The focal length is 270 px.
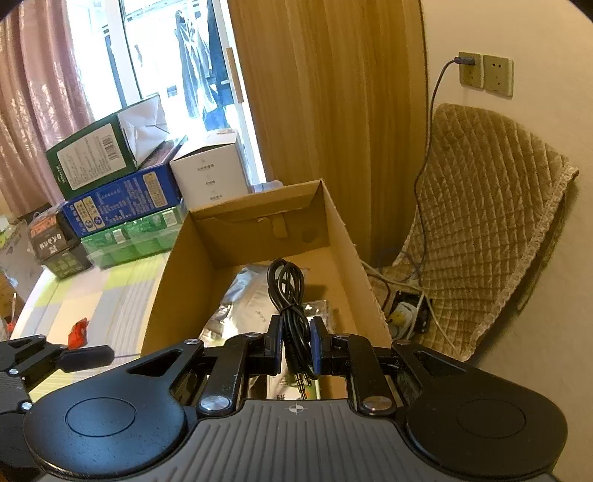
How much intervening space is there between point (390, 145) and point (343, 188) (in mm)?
190

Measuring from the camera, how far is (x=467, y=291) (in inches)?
23.12

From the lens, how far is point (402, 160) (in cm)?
76.5

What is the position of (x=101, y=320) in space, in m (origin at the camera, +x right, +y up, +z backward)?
(-0.375, -0.124, -0.431)

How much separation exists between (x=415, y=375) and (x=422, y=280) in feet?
2.65

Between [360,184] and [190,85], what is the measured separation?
1606 mm

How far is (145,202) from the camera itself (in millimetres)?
484

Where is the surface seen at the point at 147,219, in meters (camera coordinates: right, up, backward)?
(-0.299, 0.076, -0.502)

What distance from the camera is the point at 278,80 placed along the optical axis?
0.56 metres

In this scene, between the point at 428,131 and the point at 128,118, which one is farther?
the point at 428,131

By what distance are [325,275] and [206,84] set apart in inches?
77.04

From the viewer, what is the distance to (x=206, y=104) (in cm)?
182.4

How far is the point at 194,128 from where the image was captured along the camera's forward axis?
190.3cm

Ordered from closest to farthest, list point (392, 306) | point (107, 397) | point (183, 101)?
1. point (107, 397)
2. point (392, 306)
3. point (183, 101)

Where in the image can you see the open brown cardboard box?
(341, 245)

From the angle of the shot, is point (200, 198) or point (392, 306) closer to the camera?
point (200, 198)

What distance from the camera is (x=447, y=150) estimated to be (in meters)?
0.57

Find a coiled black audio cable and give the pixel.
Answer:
[288, 293]

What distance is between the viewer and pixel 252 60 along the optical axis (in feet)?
1.69
